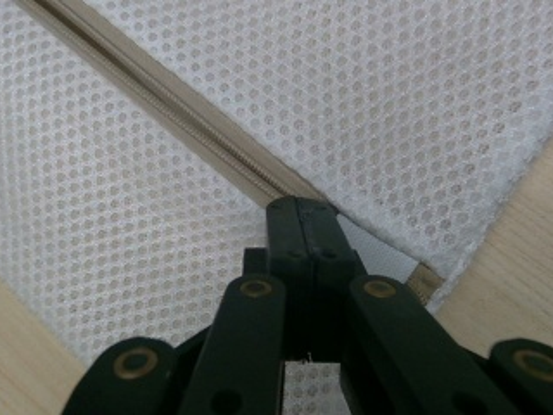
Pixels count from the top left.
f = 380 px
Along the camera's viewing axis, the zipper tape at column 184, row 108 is 0.119 m out.
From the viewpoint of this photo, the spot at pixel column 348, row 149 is 0.111 m away.
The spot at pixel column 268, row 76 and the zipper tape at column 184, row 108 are 0.029 m apart.
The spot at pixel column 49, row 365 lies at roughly 0.123 m from the camera.
